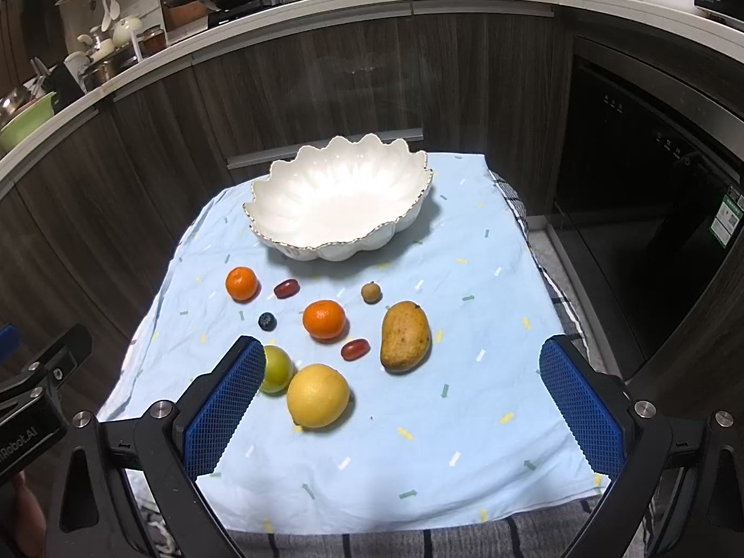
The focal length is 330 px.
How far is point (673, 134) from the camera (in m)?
0.392
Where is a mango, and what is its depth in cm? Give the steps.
Position in the image: (405, 336)
Edges: (381, 336), (431, 339)
Size in pixels = √((431 − 381)² + (339 − 336)²) = 50 px
Real size ≈ 4.9 cm
Depth = focal length × real size / size in pixels = 330 × 4.9 / 50 = 32.3 cm
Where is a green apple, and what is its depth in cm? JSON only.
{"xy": [275, 368], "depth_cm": 28.6}
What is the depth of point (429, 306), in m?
0.372
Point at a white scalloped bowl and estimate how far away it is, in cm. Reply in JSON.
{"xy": [337, 198], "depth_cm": 54.6}
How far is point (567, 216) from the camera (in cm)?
89.2
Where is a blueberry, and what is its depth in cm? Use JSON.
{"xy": [267, 321], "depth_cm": 36.1}
